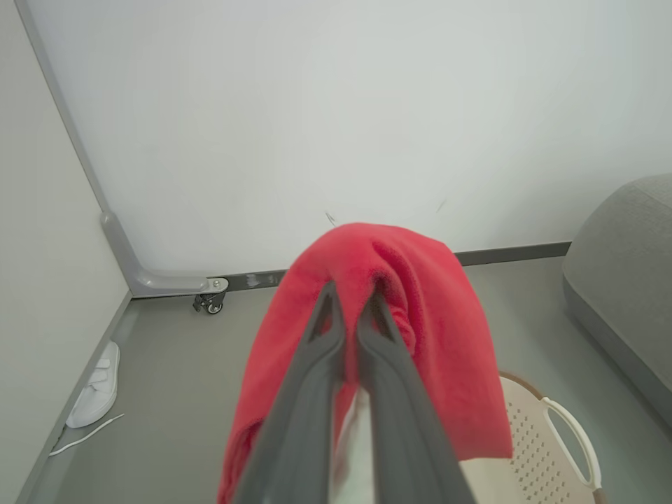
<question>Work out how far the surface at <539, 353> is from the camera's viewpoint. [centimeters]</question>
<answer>67.3 centimetres</answer>
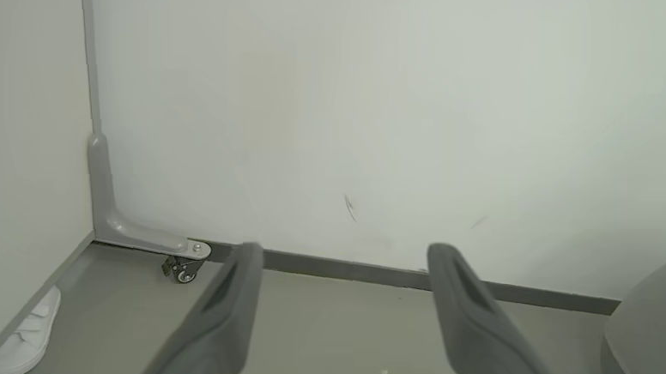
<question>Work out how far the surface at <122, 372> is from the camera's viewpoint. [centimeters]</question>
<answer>60.6 centimetres</answer>
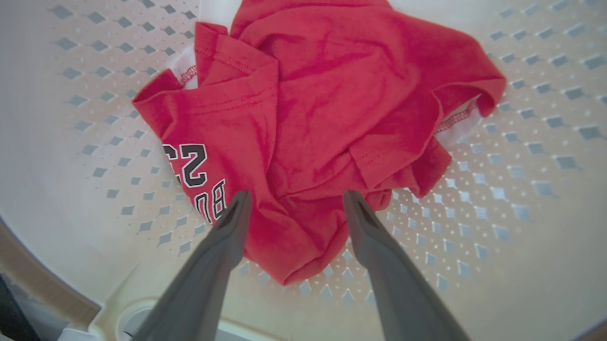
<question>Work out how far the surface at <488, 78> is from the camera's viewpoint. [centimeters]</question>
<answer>12.4 centimetres</answer>
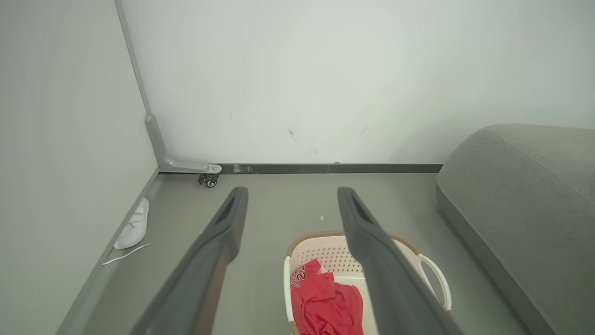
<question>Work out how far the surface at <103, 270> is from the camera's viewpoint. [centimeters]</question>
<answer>53.0 centimetres</answer>
